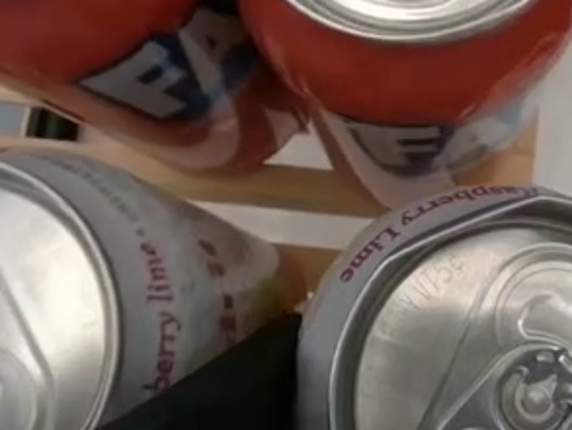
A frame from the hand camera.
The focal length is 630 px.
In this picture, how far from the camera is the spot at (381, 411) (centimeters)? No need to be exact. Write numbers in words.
Eight centimetres.
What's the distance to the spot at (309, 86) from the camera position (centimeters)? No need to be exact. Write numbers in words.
Eleven centimetres.
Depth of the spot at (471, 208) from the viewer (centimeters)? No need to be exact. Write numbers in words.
Eight centimetres.
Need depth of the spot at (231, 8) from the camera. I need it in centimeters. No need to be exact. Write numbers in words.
Thirteen centimetres.
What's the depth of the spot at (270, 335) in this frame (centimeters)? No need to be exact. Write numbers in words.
Ten centimetres.
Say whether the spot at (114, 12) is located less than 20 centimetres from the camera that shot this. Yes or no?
Yes.
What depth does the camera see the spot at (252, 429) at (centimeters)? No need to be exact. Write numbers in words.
Nine centimetres.
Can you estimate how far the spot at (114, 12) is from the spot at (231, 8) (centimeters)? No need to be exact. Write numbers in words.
Three centimetres.
